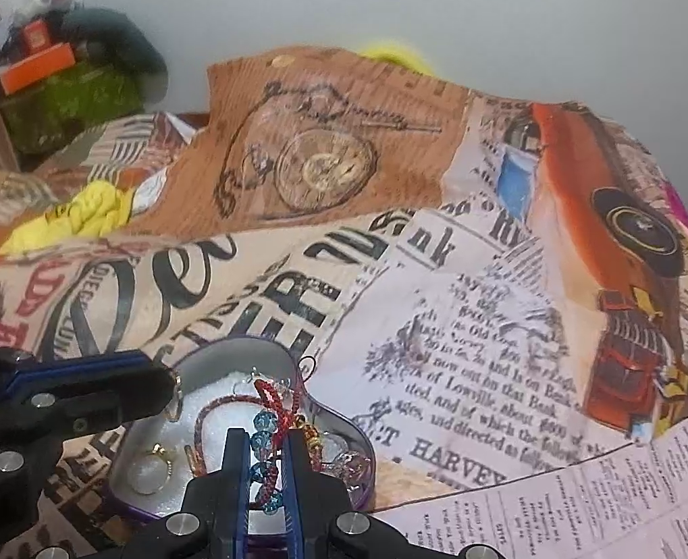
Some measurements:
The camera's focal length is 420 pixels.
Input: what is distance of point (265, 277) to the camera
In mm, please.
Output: 260
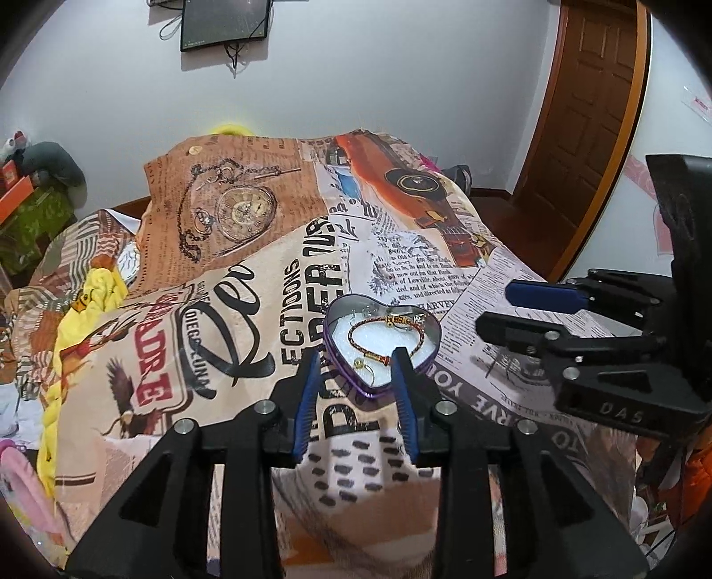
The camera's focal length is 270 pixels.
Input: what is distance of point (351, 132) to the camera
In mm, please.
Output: 748
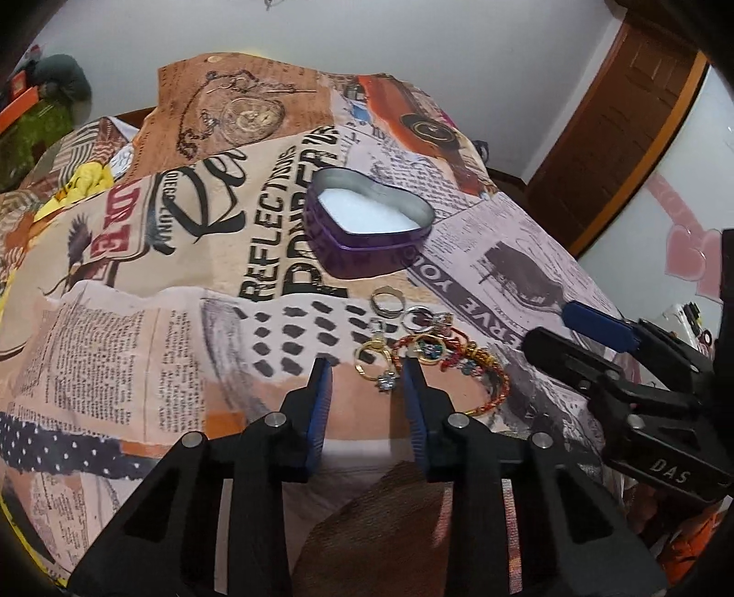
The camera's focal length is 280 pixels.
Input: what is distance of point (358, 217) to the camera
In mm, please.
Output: 193
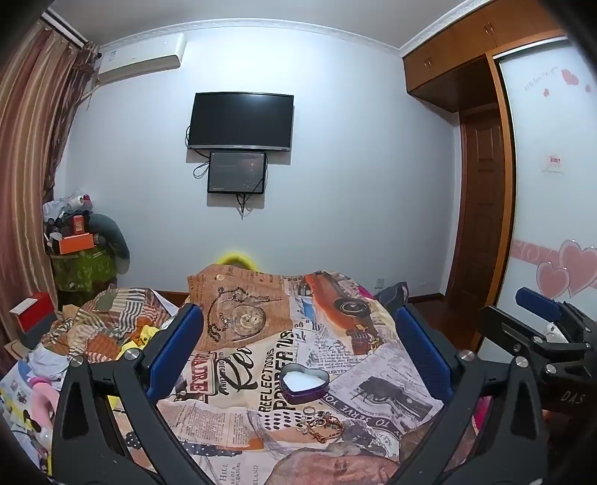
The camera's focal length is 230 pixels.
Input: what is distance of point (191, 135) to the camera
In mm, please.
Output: 1340
